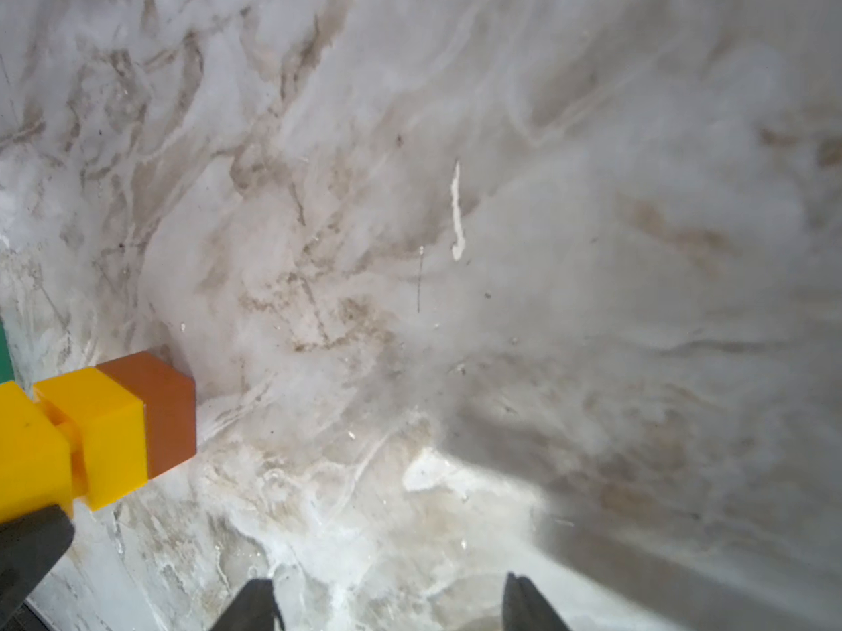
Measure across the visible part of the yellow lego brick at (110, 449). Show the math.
Real span ~ 4.2 cm
Endpoints: (77, 371), (128, 492)
Apparent span = sqrt((128 - 77)**2 + (492 - 371)**2) = 131 px
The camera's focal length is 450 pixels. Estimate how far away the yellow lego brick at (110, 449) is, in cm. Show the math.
Distance from the camera = focal length * real span / apparent span = 450 * 4.2 / 131 = 14.4 cm
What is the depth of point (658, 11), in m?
0.07
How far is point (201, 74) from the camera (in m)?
0.13
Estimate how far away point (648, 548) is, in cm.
9.2
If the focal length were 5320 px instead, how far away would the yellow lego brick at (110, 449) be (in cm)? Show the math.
Distance from the camera = focal length * real span / apparent span = 5320 * 4.2 / 131 = 170.6 cm
